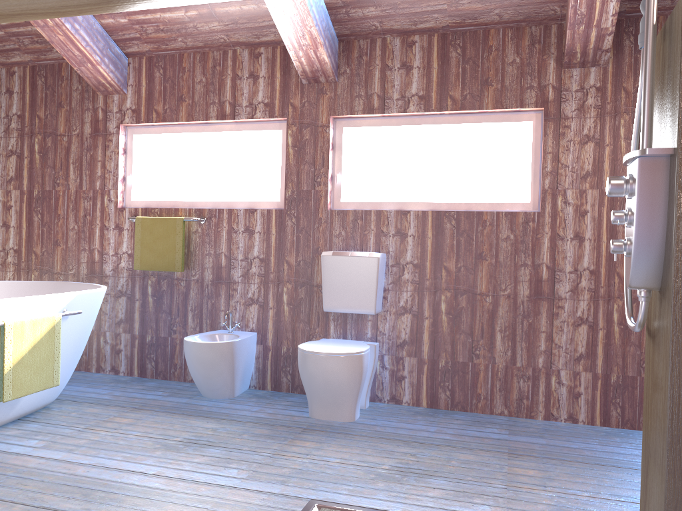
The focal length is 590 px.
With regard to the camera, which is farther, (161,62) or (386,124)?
(161,62)

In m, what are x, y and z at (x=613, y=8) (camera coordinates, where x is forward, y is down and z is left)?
(2.85, -1.19, -1.32)

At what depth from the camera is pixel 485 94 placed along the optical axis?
339 cm

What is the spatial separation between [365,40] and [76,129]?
218cm

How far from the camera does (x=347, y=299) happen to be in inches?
136

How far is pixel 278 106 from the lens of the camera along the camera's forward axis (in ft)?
12.4

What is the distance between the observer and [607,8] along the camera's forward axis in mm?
2854

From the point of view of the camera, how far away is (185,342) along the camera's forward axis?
3.42m

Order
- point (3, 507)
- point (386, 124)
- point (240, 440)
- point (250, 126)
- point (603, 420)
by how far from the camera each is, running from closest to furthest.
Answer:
point (3, 507)
point (240, 440)
point (603, 420)
point (386, 124)
point (250, 126)

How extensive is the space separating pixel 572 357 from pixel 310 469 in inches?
64.8

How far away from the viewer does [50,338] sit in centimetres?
286

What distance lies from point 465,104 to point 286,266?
1.47 metres

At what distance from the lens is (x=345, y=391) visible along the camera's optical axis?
10.1ft

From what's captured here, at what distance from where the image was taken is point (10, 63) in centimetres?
436

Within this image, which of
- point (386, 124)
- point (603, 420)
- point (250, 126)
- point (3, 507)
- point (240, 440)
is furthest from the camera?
point (250, 126)

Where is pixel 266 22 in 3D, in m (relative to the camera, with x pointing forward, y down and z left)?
(3.59, -1.42, 0.45)

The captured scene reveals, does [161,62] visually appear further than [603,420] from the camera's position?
Yes

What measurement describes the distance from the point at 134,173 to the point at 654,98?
3.52 metres

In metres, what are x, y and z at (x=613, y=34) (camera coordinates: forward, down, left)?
(2.99, -1.12, -1.38)

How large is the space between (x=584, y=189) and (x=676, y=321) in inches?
84.5

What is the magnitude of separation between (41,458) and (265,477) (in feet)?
3.19

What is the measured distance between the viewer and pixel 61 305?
3.00 metres

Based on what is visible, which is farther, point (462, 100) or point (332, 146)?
point (332, 146)
